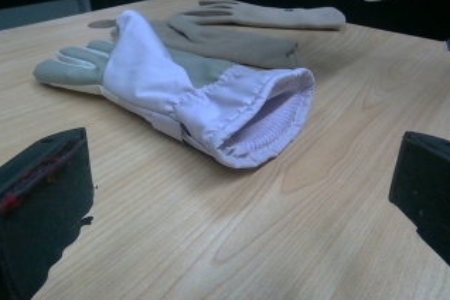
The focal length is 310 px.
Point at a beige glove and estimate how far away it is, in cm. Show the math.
Position in the image: (217, 12)
Edges: (184, 11), (344, 18)
Size in the image = √((344 - 184)² + (18 - 11)²) = 160 px
True size ≈ 23.5 cm
Distance from the camera = focal length · true size / size in the image = 310 · 23.5 / 160 = 45.5 cm
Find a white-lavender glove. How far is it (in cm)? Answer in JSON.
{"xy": [231, 108], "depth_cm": 19.1}
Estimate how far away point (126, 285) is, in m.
0.13
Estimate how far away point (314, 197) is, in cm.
17.7
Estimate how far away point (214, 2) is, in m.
0.49
